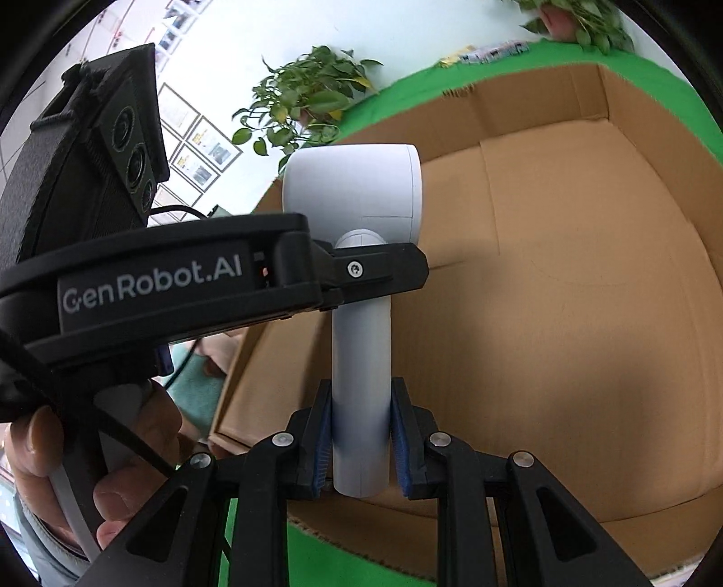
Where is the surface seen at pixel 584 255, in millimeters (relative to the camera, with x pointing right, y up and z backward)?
(144, 38, -134)

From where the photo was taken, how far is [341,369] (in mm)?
102

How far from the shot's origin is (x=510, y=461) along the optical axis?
0.065m

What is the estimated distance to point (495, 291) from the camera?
0.166 meters

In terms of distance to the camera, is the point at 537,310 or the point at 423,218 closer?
the point at 537,310

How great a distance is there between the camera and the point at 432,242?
222 millimetres

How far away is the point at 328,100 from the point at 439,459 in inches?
34.35

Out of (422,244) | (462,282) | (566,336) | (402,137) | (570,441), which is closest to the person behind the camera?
(570,441)

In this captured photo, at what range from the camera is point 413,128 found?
254 millimetres

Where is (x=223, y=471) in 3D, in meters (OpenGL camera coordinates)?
(-0.041, -0.047, -0.065)

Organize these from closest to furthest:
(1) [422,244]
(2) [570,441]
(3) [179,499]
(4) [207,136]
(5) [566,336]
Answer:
(3) [179,499], (2) [570,441], (5) [566,336], (1) [422,244], (4) [207,136]

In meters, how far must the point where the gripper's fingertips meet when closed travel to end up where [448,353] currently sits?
0.065

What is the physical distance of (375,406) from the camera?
0.100 m

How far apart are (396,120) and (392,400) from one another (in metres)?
0.286

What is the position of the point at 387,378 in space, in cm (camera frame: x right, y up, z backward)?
(0.9, -2.5, -10.4)

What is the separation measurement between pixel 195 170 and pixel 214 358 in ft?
5.482

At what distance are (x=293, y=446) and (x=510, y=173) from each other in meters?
0.263

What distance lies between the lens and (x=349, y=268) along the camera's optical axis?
3.34 inches

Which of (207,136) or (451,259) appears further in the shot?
(207,136)

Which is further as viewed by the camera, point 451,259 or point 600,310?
point 451,259

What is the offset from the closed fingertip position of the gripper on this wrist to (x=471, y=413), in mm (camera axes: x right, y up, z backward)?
(59, -19, -10)

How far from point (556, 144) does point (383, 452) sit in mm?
298

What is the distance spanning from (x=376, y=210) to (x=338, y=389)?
0.231ft

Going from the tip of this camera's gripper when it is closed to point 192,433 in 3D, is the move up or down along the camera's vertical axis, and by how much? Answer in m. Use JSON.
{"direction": "down", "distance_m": 0.048}

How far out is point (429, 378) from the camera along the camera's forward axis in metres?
0.165

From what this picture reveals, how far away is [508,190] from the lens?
0.197 m

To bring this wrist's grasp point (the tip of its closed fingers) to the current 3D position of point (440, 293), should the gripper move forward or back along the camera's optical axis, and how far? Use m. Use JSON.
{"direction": "forward", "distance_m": 0.063}
